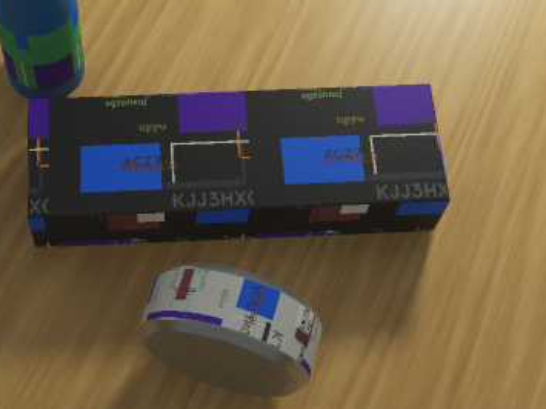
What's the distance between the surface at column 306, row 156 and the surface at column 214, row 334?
12.9 cm
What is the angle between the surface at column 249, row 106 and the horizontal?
0 degrees
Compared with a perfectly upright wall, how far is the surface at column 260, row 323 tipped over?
72 degrees
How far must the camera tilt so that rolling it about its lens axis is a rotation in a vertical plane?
65 degrees
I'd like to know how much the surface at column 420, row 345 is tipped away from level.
0 degrees
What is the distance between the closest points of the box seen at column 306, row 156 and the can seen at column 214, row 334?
3.6 cm
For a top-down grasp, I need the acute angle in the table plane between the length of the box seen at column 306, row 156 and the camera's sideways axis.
5 degrees
